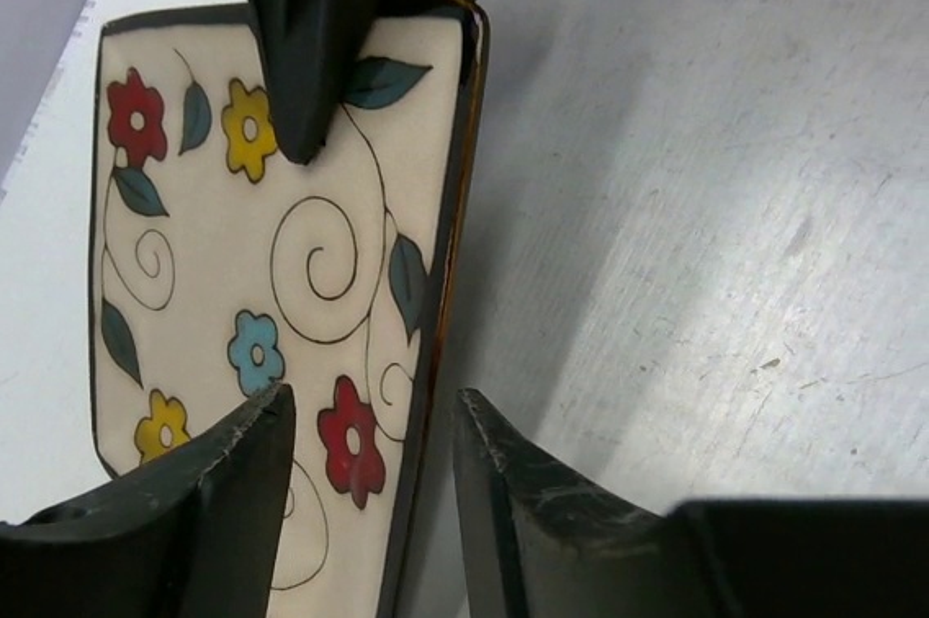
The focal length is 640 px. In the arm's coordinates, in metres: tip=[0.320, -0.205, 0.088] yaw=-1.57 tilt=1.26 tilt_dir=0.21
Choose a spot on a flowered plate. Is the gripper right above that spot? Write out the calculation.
Flowered plate: pixel (247, 270)
Going straight down, the gripper lands at: (430, 420)
Error right in the image ≈ -0.070 m
Error up in the image ≈ 0.058 m
Image right, in the arm's axes = (cos(yaw), sin(yaw)) = (cos(-1.57), sin(-1.57)) = (0.001, -1.000)
Image up, in the arm's axes = (-sin(yaw), cos(yaw)) = (1.000, 0.001)
Move = error right × image right + error up × image up = -0.070 × (0.001, -1.000) + 0.058 × (1.000, 0.001) = (0.058, 0.070) m
New position = tip + move = (0.320, -0.205) + (0.058, 0.070) = (0.378, -0.135) m
Length of the move = √(0.058² + 0.070²) = 0.091 m
Lined up (within 0.02 m)? 0.091 ≥ 0.02, so no
